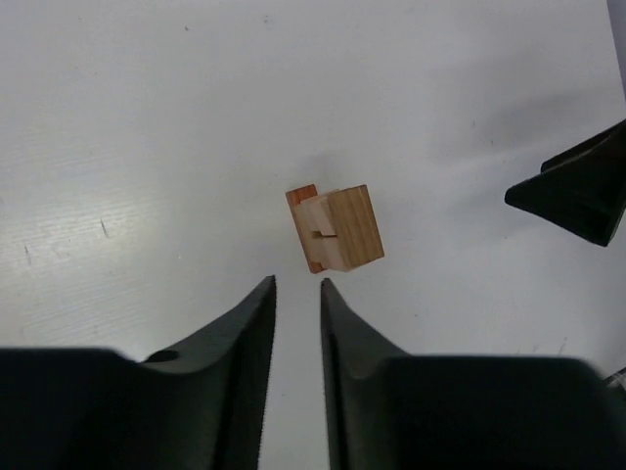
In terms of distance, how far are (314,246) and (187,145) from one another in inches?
6.23

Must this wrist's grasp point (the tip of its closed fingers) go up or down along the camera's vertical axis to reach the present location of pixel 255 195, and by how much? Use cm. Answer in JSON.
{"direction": "up", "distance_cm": 6.1}

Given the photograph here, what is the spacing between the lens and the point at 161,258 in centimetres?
36.4

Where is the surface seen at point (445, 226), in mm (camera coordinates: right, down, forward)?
(163, -13, 465)

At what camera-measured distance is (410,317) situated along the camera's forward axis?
44.9cm

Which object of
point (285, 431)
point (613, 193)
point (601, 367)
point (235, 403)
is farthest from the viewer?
point (601, 367)

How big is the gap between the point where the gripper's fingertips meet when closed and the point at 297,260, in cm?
25.7

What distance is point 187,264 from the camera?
0.372m

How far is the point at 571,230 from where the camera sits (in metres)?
0.275

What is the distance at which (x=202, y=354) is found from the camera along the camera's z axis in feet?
0.246

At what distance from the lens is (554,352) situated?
51.8 centimetres

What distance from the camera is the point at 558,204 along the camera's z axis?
277 millimetres

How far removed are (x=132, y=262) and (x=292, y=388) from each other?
20.6 centimetres

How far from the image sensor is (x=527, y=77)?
1.663ft

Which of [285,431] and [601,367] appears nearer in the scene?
[285,431]

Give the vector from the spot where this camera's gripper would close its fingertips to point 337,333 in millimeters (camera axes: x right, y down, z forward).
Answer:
(12, 5, -59)

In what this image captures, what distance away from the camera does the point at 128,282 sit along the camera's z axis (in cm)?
35.5

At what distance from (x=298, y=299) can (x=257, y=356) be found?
32.3 centimetres

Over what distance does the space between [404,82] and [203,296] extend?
330 millimetres

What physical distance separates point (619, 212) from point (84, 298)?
42.6 centimetres

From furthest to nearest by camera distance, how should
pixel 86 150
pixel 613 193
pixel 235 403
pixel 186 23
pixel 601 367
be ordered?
pixel 601 367 → pixel 186 23 → pixel 86 150 → pixel 613 193 → pixel 235 403

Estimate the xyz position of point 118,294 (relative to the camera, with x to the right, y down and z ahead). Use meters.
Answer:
(-0.179, 0.053, 0.353)

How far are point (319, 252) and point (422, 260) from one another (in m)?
0.157

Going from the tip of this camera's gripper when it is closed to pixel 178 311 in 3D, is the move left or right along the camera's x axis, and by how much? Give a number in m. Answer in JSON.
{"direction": "left", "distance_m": 0.123}

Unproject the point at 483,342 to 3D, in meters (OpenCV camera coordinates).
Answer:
(0.218, 0.132, 0.481)

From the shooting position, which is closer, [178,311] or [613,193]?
[613,193]

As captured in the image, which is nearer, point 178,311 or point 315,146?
point 178,311
